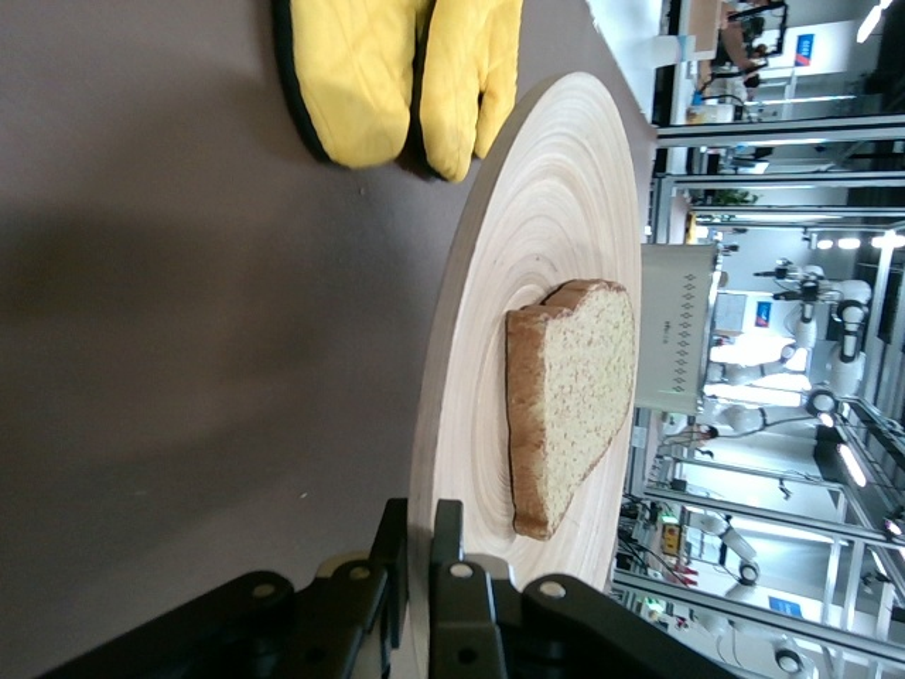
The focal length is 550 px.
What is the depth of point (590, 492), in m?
0.331
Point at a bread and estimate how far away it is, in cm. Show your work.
Position in the image: (570, 345)
Edges: (570, 282), (570, 501)
Size in the image = 501 - 282 = 219 px
Physical size: about 10.7 cm
Distance = focal length * physical size / size in the image = 550 * 10.7 / 219 = 26.9 cm
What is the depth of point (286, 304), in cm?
25.0
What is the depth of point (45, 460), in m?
0.163
